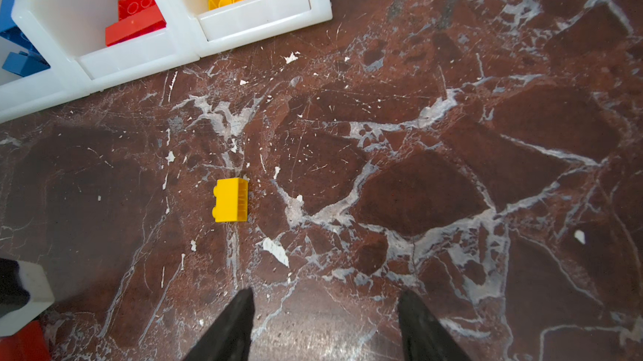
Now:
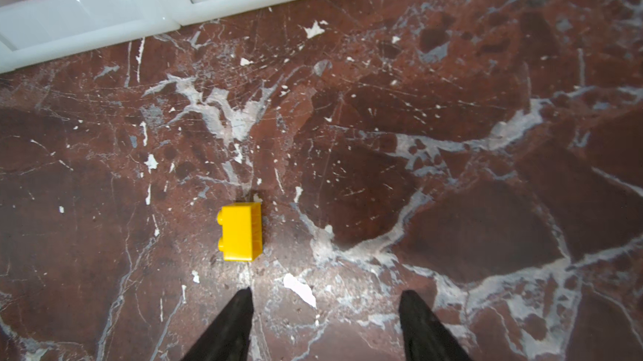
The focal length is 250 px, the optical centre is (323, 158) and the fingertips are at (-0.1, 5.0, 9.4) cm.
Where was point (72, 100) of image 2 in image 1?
[121, 118]
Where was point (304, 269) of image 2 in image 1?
[279, 233]
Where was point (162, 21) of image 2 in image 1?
[188, 54]
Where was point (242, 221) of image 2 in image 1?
[231, 188]
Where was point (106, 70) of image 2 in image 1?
[148, 96]
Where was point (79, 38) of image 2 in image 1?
[135, 68]
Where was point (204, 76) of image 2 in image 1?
[214, 94]
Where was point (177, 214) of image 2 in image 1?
[185, 195]
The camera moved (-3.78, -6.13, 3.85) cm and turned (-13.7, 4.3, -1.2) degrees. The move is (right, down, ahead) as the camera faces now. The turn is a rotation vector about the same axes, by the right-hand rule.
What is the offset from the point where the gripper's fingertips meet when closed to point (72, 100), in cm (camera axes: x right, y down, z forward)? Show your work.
Match in image 1: (121, 118)
Lens distortion: small
Corrected for the turn = (121, 118) rotated by (13.7, -4.3, 1.2) degrees = (72, 42)
Disparity in y = 42 − 100 = -58 px
Pixels from centre = 42 − 158 = -116 px
Depth = (focal length × move down − pixels from centre × move ahead) / disparity = (250 × (-6.13) − (-116) × 3.85) / (-58) = (-1532.5 − (-446.6)) / (-58) = -1085.9 / (-58) = 18.7 cm
Right of the camera ≈ -18.8 cm
Down from the camera ≈ -4.1 cm
From the fingertips = (right, down, depth) − fingertips = (-18.8, -4.1, 18.7) − (-0.1, 5.0, 9.4) = (-18.7, -9.1, 9.3) cm
Would closing now pinch that exact spot? no
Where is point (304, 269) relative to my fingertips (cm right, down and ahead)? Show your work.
Match in image 1: (279, 233)
Lens distortion: small
Corrected for the turn = (279, 233) rotated by (13.7, -4.3, 1.2) degrees = (261, 171)
Disparity in y = 171 − 269 = -98 px
Pixels from centre = 171 − 158 = 13 px
Depth = (focal length × move down − pixels from centre × move ahead) / disparity = (250 × (-6.13) − 13 × 3.85) / (-98) = (-1532.5 − 50.05) / (-98) = -1582.55 / (-98) = 16.1 cm
Right of the camera ≈ -1.2 cm
Down from the camera ≈ 6.7 cm
From the fingertips = (right, down, depth) − fingertips = (-1.2, 6.7, 16.1) − (-0.1, 5.0, 9.4) = (-1.1, 1.7, 6.7) cm
Would closing now pinch that exact spot? no
